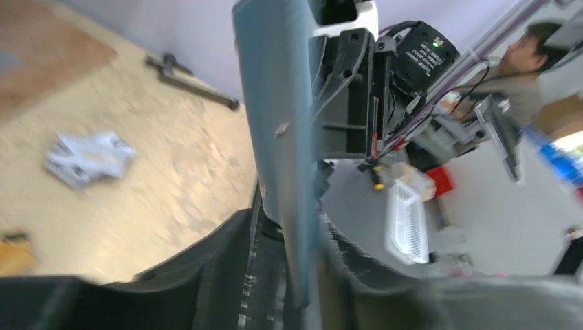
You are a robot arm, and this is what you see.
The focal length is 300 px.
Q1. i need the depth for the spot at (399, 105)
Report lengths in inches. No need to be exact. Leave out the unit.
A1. 12

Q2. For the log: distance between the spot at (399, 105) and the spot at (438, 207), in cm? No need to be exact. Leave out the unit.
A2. 309

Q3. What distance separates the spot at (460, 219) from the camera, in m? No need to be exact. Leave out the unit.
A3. 2.77

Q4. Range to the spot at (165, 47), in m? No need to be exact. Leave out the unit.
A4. 0.73

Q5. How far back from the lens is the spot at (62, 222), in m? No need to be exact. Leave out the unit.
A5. 0.40

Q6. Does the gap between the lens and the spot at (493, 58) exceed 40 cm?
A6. Yes.

